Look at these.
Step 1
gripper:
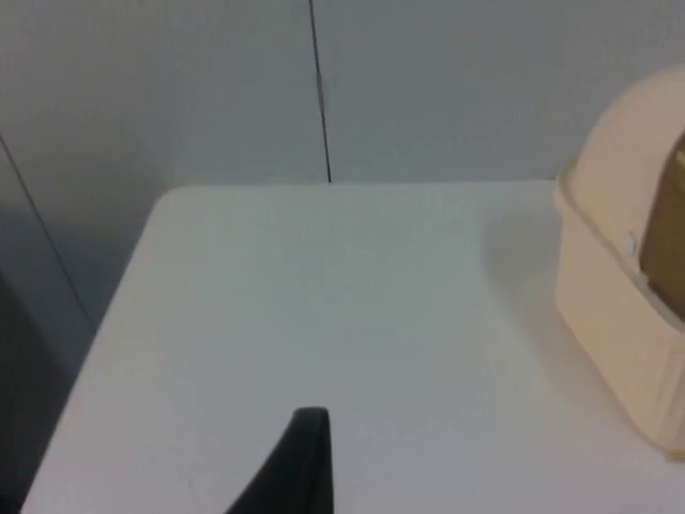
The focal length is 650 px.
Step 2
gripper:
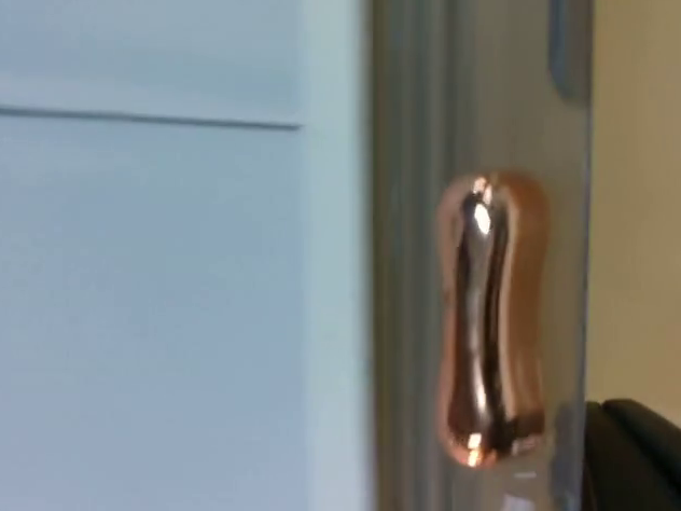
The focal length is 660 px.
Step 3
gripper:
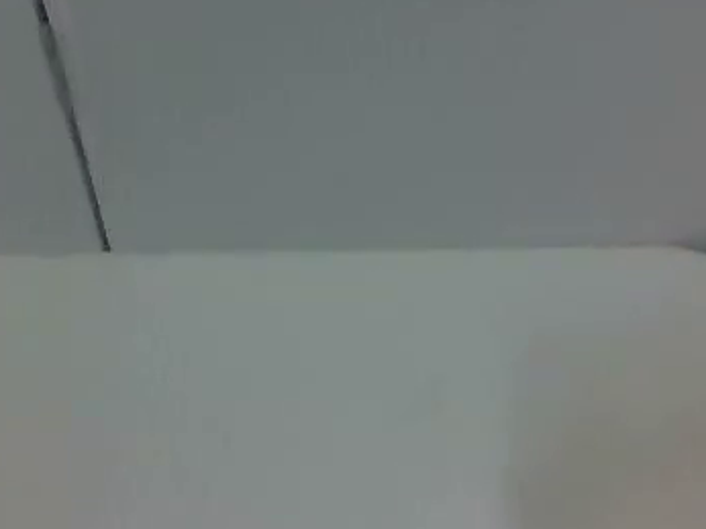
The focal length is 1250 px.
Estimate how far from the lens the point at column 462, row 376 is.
55.1 cm
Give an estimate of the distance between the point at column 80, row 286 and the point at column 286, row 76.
15.8 cm
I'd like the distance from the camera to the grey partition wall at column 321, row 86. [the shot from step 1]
73.8 cm
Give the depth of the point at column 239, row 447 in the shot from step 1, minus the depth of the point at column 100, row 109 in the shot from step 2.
20.3 cm
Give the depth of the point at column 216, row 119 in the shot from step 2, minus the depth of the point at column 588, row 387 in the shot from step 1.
-20.3 cm
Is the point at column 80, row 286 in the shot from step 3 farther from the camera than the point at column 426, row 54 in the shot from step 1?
no
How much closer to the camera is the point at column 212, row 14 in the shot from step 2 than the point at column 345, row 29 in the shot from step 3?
12.8 cm
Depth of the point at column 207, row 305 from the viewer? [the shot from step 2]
39.9 cm
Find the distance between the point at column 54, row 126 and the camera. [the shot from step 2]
33.5 cm
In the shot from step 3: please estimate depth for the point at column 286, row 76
49.4 cm
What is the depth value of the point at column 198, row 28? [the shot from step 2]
34.5 cm
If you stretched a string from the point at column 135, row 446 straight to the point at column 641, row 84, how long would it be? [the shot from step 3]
25.5 cm
